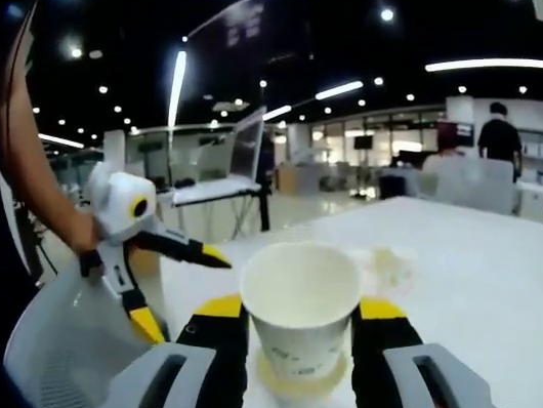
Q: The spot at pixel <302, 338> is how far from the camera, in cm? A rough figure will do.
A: About 8 cm.
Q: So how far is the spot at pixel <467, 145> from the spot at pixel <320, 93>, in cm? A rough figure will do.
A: About 363 cm.
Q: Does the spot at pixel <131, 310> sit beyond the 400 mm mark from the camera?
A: No.
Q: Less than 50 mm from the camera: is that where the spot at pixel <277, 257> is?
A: No.
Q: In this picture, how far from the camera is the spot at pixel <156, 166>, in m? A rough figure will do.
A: About 6.42 m.
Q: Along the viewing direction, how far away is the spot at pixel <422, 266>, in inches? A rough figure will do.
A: About 15 in.
